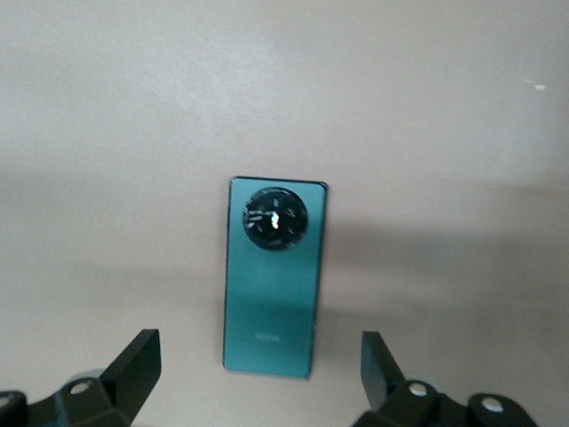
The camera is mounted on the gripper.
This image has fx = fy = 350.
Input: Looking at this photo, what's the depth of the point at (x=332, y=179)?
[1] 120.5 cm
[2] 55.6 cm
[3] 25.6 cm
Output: 3
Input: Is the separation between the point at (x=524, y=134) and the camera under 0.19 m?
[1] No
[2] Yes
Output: 1
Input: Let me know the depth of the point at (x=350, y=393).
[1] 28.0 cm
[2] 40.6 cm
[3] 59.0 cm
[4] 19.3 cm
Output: 1
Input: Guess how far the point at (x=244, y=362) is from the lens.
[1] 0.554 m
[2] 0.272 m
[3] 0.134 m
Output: 2
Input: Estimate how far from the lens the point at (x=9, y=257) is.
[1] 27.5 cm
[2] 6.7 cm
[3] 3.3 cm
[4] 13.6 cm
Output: 1
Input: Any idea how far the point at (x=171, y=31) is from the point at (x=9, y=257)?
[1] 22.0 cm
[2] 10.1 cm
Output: 1
